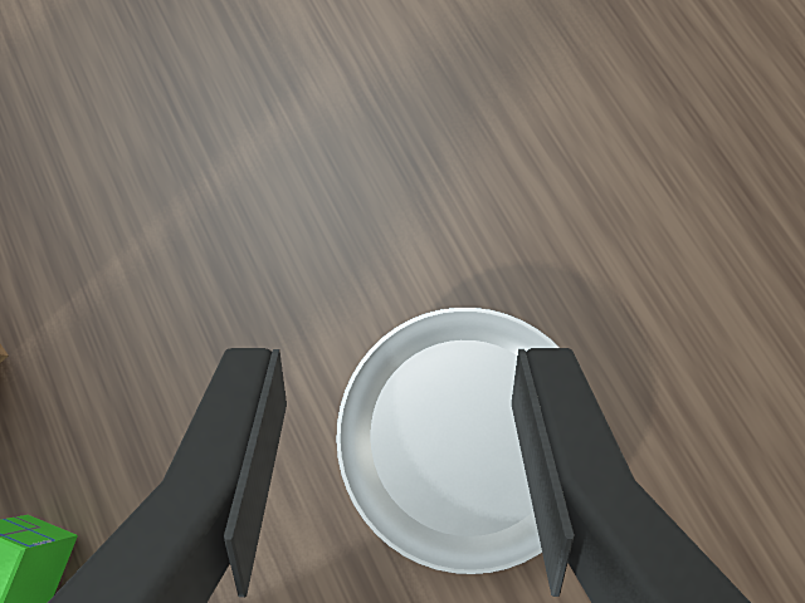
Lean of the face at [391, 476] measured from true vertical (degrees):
90
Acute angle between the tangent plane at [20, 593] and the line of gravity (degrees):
0
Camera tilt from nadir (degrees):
13
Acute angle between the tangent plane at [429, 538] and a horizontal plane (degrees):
41
